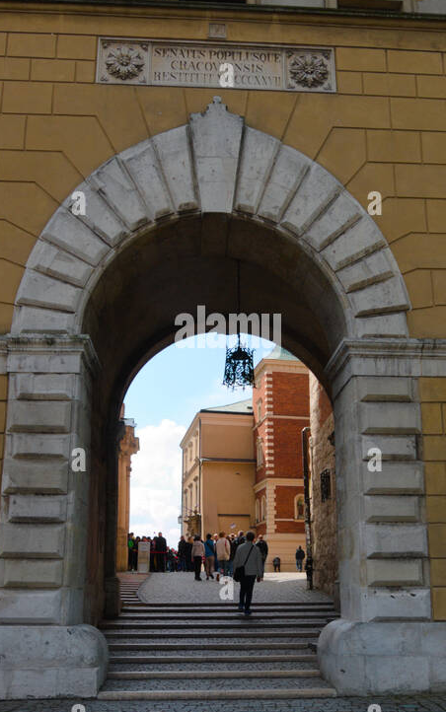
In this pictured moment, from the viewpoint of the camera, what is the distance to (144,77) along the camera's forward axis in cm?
886

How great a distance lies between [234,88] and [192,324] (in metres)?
5.23

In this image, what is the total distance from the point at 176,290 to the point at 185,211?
3468 mm

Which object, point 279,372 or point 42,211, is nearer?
point 42,211

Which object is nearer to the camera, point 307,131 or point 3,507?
point 3,507

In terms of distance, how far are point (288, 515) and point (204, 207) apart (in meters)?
30.3

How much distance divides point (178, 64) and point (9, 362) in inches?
161

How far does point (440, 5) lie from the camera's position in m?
11.1

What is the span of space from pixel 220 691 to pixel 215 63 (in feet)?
23.2

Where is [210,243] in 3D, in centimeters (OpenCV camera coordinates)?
(-16, -145, 955)

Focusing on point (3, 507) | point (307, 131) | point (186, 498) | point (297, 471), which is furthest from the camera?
point (186, 498)

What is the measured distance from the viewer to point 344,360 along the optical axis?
8336 mm

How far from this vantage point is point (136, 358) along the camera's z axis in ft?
44.3

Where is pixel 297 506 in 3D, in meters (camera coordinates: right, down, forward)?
(3.71, 7.48, 36.48)

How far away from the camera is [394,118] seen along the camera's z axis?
29.3 feet

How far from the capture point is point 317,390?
19.0 meters

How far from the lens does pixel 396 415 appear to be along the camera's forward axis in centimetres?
795

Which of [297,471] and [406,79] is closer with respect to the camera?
[406,79]

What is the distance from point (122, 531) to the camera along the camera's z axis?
3318 cm

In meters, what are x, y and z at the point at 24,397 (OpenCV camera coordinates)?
(-2.08, 0.44, 7.76)

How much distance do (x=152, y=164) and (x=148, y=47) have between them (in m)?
1.54

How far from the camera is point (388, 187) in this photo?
868cm

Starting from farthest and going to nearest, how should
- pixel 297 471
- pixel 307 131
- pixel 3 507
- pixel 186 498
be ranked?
1. pixel 186 498
2. pixel 297 471
3. pixel 307 131
4. pixel 3 507
